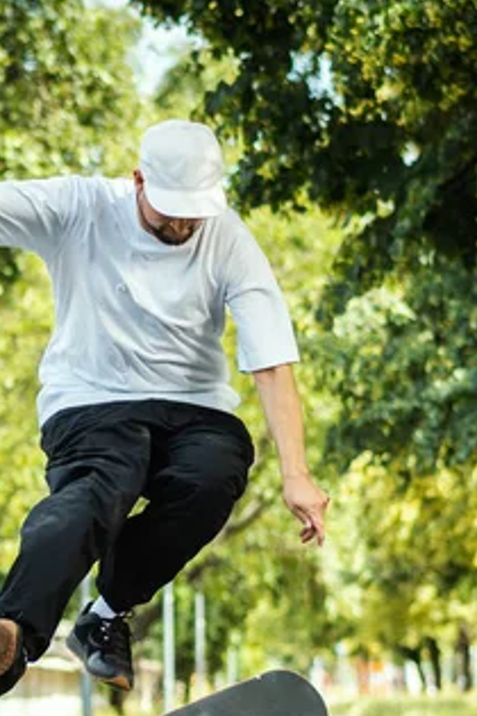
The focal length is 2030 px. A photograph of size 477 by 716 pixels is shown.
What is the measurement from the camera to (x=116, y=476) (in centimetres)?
555

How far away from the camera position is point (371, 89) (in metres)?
11.4

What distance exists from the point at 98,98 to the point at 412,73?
35.5 feet

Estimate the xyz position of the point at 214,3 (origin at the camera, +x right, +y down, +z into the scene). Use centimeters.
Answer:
(-15, -220, 1274)

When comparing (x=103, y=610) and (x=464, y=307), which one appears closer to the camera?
(x=103, y=610)

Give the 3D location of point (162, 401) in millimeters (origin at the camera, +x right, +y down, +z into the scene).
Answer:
(-217, 123, 5799)

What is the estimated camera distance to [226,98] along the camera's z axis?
1276 centimetres

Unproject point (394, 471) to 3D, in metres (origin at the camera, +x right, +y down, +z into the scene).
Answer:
(1.54, 1.12, 20.13)

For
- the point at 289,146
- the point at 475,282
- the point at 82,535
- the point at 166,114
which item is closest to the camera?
the point at 82,535

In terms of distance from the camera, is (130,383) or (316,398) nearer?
(130,383)

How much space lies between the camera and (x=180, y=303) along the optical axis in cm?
576

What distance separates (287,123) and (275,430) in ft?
23.5

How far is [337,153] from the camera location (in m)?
12.8

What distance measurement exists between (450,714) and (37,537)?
25873mm

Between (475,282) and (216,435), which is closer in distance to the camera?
(216,435)

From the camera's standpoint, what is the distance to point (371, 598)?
47.4 metres

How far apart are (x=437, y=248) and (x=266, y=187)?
1164 mm

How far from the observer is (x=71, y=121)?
2051 cm

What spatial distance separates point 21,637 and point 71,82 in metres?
16.0

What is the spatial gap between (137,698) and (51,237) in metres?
45.2

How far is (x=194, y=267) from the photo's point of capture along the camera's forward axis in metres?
5.79

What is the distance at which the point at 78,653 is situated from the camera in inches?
245

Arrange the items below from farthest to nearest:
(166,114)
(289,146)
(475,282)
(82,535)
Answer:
1. (166,114)
2. (475,282)
3. (289,146)
4. (82,535)
